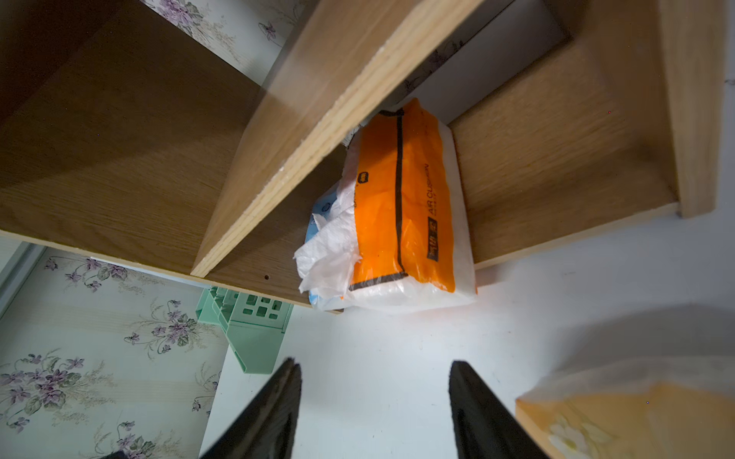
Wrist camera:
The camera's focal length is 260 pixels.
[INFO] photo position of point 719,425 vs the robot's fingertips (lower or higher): Lower
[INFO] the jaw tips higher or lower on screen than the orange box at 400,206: Lower
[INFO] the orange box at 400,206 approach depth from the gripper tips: 8.6 centimeters
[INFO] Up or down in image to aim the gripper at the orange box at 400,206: Up
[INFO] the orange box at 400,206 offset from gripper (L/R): Right by 1.9 centimeters
